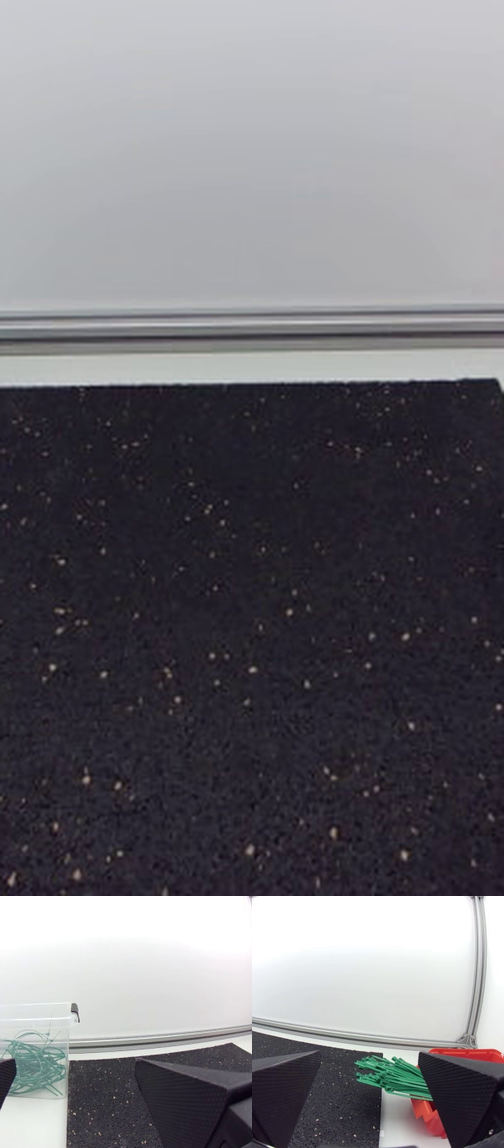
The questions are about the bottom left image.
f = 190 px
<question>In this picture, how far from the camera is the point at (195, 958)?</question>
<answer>roughly 0.683 m</answer>
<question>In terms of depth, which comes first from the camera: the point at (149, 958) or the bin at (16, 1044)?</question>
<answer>the bin at (16, 1044)</answer>
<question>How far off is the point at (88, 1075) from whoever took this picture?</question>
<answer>roughly 0.431 m</answer>
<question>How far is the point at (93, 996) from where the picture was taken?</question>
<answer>roughly 0.605 m</answer>
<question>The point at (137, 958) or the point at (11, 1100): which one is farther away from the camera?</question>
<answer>the point at (137, 958)</answer>
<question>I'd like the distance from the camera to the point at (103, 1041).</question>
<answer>roughly 0.610 m</answer>
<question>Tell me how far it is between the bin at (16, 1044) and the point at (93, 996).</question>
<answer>roughly 0.349 m</answer>
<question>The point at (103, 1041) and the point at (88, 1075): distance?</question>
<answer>roughly 0.191 m</answer>
